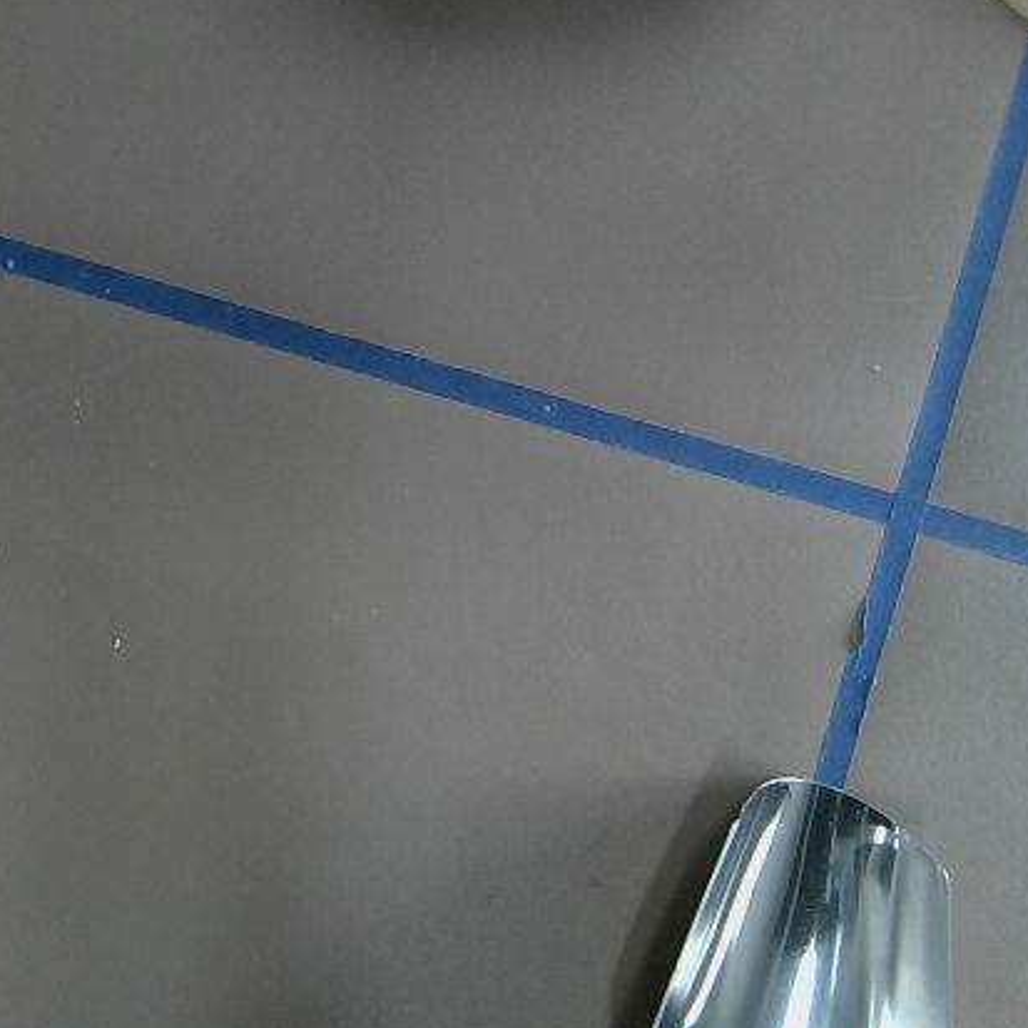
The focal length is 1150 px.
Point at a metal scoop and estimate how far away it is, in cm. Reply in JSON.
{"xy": [810, 986], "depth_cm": 34.1}
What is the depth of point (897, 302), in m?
0.363
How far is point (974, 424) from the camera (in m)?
0.365
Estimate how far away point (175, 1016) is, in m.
0.355
